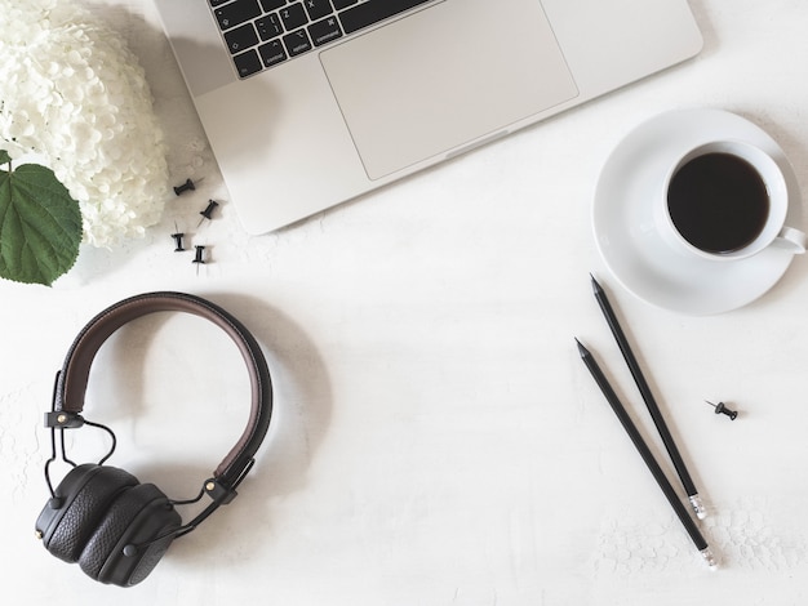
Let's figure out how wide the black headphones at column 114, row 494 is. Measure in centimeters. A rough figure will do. 14 centimeters
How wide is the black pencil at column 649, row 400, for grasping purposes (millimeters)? 6 millimeters
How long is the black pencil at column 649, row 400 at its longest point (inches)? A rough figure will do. 7 inches
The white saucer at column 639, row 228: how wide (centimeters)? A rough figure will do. 14 centimeters
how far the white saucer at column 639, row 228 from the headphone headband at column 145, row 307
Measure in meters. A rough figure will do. 0.35 meters
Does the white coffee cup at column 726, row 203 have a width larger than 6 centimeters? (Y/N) Y
